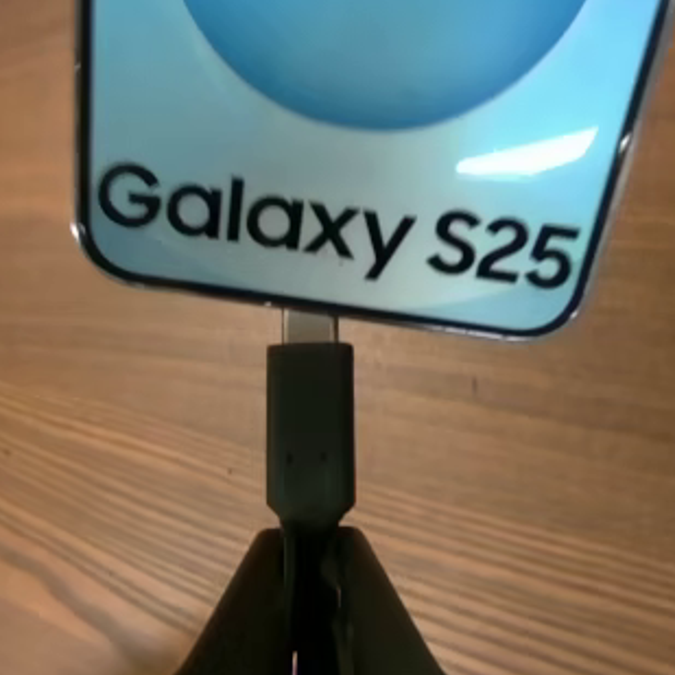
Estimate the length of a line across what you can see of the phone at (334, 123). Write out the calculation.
Actual size ≈ 7.0 cm
Opposite edges: (79, 123), (636, 123)
Apparent size = 636 - 79 = 557 px
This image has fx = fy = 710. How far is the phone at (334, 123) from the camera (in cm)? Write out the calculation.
Depth = focal length × actual size / apparent size = 710 × 7.0 / 557 = 8.9 cm
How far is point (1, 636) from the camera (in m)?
0.493
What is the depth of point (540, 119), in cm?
8.6
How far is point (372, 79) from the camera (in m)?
0.087
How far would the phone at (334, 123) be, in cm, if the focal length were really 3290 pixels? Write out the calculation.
Depth = focal length × actual size / apparent size = 3290 × 7.0 / 557 = 41.3 cm
